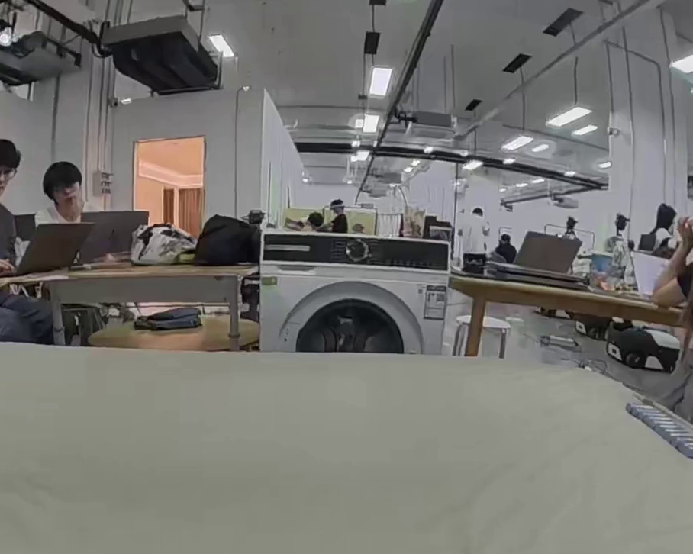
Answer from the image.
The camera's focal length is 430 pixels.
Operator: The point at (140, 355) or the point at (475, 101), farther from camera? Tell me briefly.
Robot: That would be the point at (475, 101).
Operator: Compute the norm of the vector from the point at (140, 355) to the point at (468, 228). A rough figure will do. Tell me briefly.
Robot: Just about 7.3 m.
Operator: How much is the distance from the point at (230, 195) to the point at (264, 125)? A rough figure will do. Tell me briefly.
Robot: Best guess: 1.1 m.
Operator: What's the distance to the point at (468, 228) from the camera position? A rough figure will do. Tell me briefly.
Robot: I'd say 7.6 m.
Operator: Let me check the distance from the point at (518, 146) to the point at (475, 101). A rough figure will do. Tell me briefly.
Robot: Looks like 1.2 m.
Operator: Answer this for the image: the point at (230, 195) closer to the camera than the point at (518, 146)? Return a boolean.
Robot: true
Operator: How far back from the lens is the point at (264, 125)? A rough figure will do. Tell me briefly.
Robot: 6.0 m, roughly.
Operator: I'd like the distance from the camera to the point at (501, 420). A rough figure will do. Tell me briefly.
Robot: Around 0.6 m.
